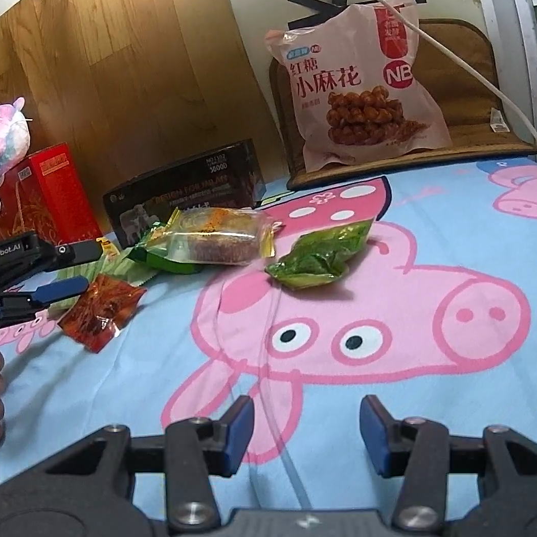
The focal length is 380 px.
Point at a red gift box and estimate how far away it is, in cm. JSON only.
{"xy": [43, 197], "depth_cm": 48.9}
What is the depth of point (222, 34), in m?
0.460
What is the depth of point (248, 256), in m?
0.314
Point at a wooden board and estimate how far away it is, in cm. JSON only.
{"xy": [139, 76], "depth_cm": 49.3}
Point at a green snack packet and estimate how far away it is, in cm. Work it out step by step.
Position in the image: (318, 256)
Edge pixels: (265, 270), (362, 248)
Span in pixels = sqrt((362 - 265)^2 + (270 - 248)^2) = 99 px
Physical span: about 7.4 cm
Distance = focal length * physical span / span in pixels = 380 * 7.4 / 99 = 28.4 cm
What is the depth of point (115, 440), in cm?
7.8
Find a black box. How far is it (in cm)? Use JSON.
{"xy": [225, 176], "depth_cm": 43.3}
